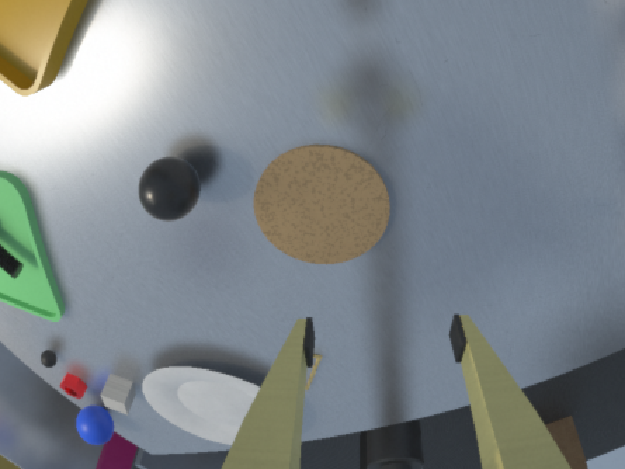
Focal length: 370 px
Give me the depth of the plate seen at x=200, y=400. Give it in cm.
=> 43
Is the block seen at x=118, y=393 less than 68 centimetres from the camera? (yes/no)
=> yes
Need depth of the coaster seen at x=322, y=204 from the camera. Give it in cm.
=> 25
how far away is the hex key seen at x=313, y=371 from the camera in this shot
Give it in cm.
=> 37
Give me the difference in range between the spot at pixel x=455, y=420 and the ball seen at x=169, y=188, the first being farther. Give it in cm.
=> 187
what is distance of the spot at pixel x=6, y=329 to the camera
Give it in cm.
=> 43
